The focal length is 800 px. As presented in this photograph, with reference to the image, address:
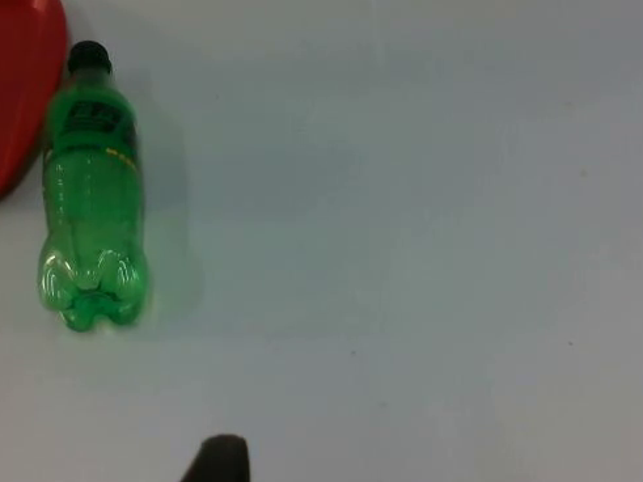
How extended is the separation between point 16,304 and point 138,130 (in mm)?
170

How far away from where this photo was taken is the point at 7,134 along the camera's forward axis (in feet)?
1.89

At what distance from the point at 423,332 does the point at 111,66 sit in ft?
1.13

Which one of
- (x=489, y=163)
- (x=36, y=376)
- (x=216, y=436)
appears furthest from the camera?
(x=489, y=163)

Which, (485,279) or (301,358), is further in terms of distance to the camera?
(485,279)

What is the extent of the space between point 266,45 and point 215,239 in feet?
0.71

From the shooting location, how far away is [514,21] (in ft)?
2.26

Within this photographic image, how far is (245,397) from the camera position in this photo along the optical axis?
441 millimetres

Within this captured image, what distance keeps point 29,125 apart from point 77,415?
0.790ft

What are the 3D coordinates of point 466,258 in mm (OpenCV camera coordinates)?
(92, 11, 512)

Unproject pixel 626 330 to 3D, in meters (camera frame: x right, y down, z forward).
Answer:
(0.178, 0.053, 0.478)

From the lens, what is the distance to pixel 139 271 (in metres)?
0.46

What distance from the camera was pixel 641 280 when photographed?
1.650 ft

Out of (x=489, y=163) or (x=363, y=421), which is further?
(x=489, y=163)

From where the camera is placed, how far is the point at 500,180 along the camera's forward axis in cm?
56.0

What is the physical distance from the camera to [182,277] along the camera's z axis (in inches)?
19.56

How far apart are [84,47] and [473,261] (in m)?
0.32

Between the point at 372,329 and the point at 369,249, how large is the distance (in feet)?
0.21

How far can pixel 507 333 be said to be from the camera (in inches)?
18.67

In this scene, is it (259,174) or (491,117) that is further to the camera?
(491,117)

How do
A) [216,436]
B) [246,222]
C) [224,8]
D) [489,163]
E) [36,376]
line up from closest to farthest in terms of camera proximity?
[216,436] < [36,376] < [246,222] < [489,163] < [224,8]

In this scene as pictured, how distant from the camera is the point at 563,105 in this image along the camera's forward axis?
61.6 centimetres

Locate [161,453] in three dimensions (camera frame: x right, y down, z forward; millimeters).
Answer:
(-85, 113, 417)
